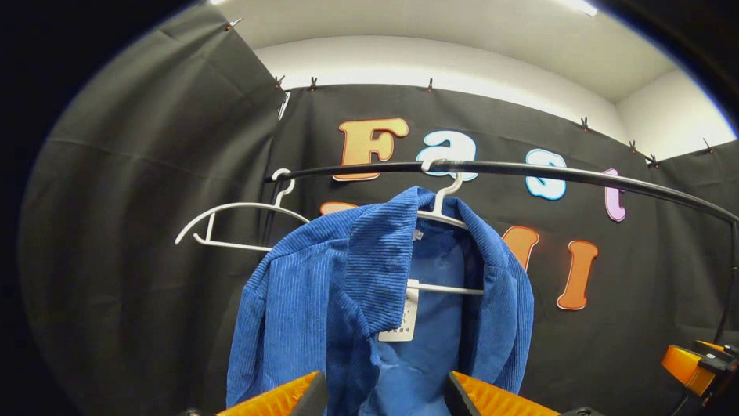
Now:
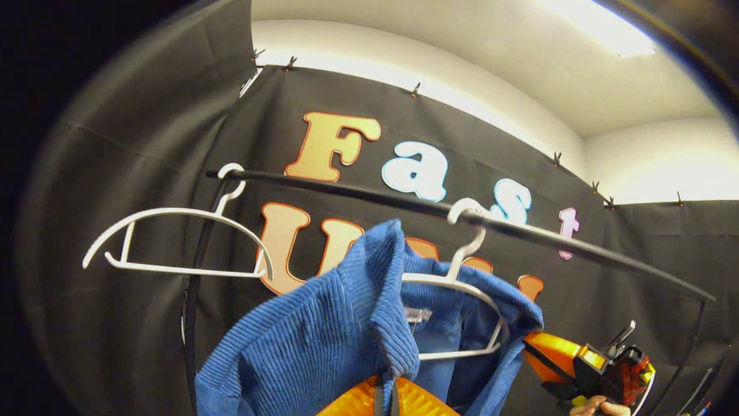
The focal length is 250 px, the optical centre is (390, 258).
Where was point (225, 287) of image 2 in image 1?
hidden
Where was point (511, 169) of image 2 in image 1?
[540, 140]
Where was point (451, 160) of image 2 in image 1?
[478, 141]
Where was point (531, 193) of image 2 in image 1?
[565, 158]
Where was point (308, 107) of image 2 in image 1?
[340, 118]
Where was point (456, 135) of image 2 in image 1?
[478, 118]
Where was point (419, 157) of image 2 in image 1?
[447, 143]
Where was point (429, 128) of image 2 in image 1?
[451, 117]
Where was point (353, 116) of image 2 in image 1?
[381, 118]
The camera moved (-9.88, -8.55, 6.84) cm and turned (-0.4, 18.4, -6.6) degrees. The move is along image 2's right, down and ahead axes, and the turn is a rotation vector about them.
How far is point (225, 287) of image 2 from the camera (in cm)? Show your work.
Match in image 1: hidden, so can't triangulate
Depth ~ 68.5 cm
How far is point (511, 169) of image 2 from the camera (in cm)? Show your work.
Match in image 1: (540, 140)
Lens distortion: too large to triangulate
Depth ~ 82.8 cm
